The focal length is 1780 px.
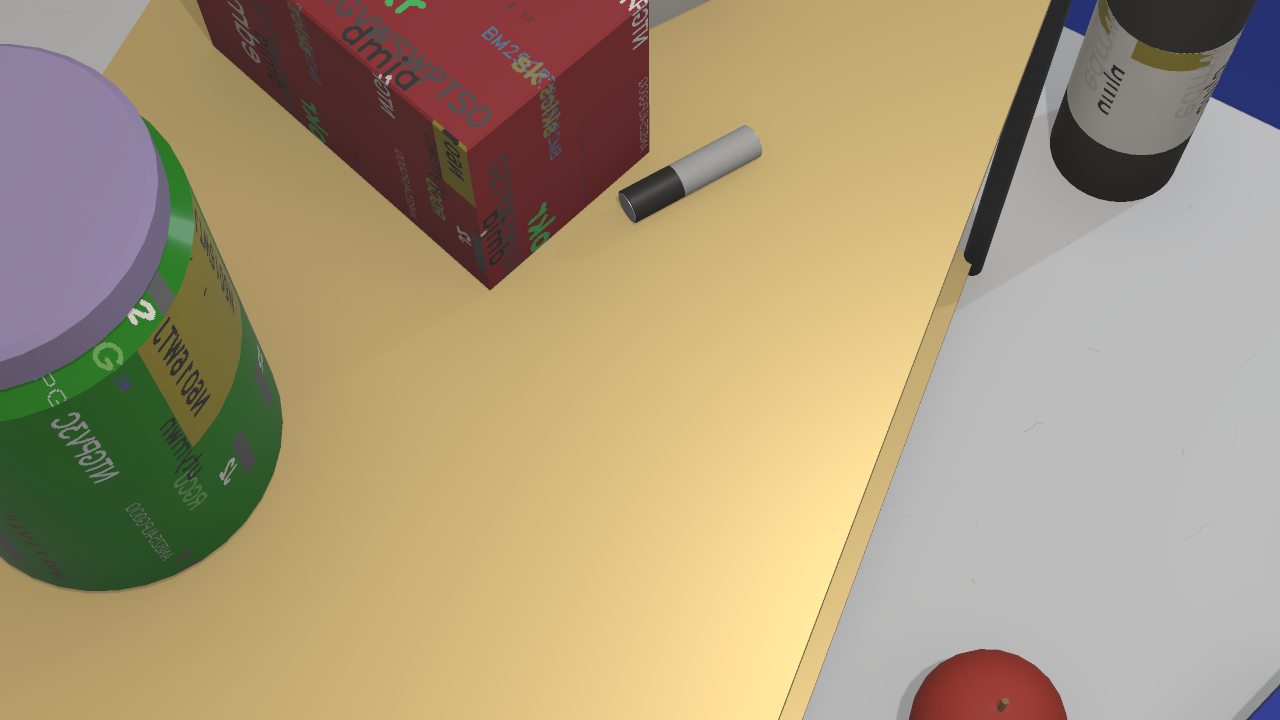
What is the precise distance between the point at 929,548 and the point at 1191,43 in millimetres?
233

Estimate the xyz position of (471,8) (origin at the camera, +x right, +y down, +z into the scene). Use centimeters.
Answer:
(-4.4, -9.2, 46.6)

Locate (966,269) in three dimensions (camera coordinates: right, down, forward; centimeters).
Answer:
(14.7, -4.1, 80.2)

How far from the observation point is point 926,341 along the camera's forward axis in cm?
78.6

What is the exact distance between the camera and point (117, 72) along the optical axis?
548mm

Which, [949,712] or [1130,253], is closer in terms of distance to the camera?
[949,712]

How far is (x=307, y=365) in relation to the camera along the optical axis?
1.648ft

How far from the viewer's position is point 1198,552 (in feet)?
2.47

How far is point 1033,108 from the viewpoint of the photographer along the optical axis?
69.4 cm

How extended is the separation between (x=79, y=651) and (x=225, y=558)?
44mm

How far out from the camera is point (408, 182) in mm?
499

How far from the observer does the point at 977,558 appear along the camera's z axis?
0.75 metres

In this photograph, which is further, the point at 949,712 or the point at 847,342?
the point at 949,712

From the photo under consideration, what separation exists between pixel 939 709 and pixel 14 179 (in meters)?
0.42

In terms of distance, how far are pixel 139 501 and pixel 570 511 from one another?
0.12 metres

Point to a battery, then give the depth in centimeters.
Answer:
(690, 173), 51.8 centimeters

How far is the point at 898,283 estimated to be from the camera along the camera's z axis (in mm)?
513

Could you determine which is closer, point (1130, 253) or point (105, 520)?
point (105, 520)
